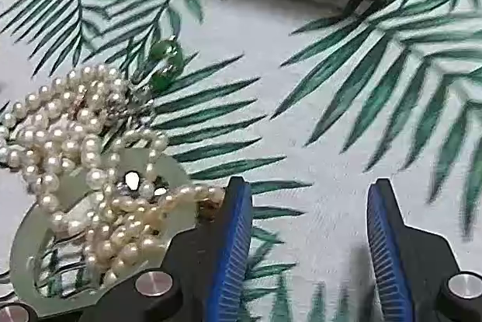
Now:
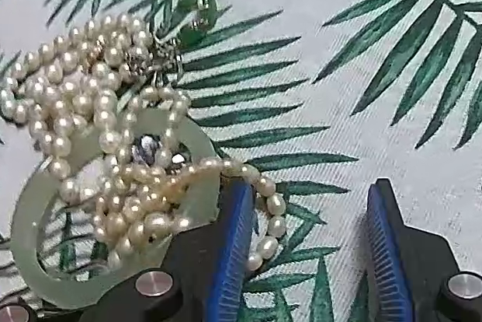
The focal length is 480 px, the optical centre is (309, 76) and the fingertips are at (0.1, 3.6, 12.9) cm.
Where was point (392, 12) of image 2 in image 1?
[343, 50]
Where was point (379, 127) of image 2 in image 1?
[331, 155]
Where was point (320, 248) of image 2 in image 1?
[279, 265]
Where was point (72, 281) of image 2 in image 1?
[66, 300]
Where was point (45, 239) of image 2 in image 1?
[41, 271]
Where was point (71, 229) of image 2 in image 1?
[59, 262]
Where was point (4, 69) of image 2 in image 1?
out of view
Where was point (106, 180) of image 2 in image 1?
[94, 214]
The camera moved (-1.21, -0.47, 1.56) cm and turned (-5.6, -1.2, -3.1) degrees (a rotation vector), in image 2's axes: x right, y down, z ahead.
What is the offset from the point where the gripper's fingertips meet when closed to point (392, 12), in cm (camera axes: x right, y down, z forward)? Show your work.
In image 1: (343, 50)
Lens distortion: small
Without the rotation = (343, 50) rotated by (5.6, 1.2, 3.1) degrees = (356, 5)
Shift in x = 356 - 392 = -36 px
Pixels from centre = 356 - 309 = 47 px
Depth = (focal length * move right - pixels from centre * move ahead) / shift = (480 * (-1.21) - 47 * 1.56) / (-36) = (-580.8 - 73.32) / (-36) = -654.12 / (-36) = 18.2 cm
Right of the camera = (x - centre x) * depth / focal length = (392 - 309) * 18.2 / 480 = 3.1 cm
Down from the camera = (y - centre y) * depth / focal length = (12 - 76) * 18.2 / 480 = -2.4 cm
Offset = (right, down, depth) - fingertips = (3.1, -2.4, 18.2) - (0.1, 3.6, 12.9) = (3.0, -6.0, 5.3) cm
Between the fingers? no
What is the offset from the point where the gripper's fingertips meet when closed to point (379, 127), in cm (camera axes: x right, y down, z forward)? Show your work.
In image 1: (331, 155)
Lens distortion: small
Without the rotation = (331, 155) rotated by (5.6, 1.2, 3.1) degrees = (338, 109)
Shift in x = 338 - 379 = -41 px
Pixels from centre = 338 - 309 = 29 px
Depth = (focal length * move right - pixels from centre * move ahead) / shift = (480 * (-1.21) - 29 * 1.56) / (-41) = (-580.8 - 45.24) / (-41) = -626.04 / (-41) = 15.3 cm
Right of the camera = (x - centre x) * depth / focal length = (379 - 309) * 15.3 / 480 = 2.2 cm
Down from the camera = (y - centre y) * depth / focal length = (127 - 76) * 15.3 / 480 = 1.6 cm
Offset = (right, down, depth) - fingertips = (2.2, 1.6, 15.3) - (0.1, 3.6, 12.9) = (2.1, -2.0, 2.4) cm
Between the fingers? no
